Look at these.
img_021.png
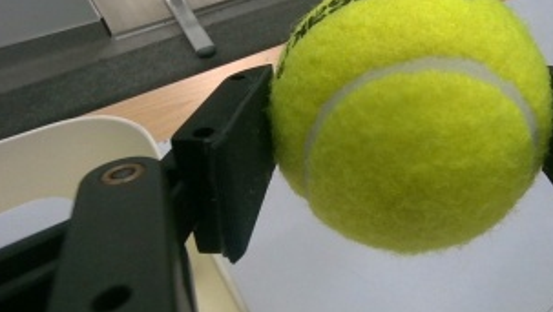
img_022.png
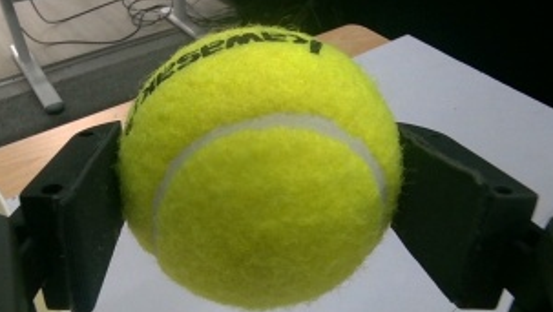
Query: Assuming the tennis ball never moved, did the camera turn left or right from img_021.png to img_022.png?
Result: right
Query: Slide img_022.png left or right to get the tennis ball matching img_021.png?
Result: right
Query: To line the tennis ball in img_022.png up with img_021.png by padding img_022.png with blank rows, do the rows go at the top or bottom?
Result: bottom
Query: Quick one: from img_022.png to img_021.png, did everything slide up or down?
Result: up
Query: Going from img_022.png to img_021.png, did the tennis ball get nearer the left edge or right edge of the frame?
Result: right edge
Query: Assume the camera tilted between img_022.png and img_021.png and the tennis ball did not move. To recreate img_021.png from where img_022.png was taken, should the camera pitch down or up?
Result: down
